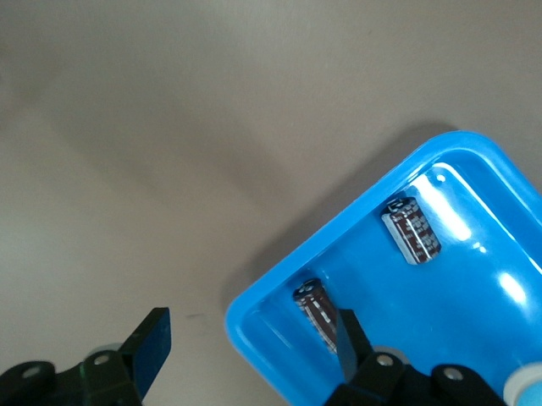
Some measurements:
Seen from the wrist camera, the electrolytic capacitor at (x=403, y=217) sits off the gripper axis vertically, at 4.6 cm up.
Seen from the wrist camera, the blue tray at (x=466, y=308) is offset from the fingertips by 17.8 cm to the right.
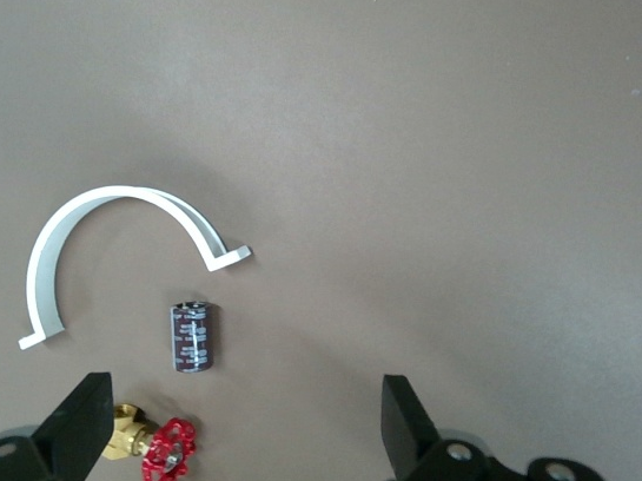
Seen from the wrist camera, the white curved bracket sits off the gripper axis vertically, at 2.4 cm up.
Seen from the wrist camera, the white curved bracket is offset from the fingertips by 17.1 cm to the left.
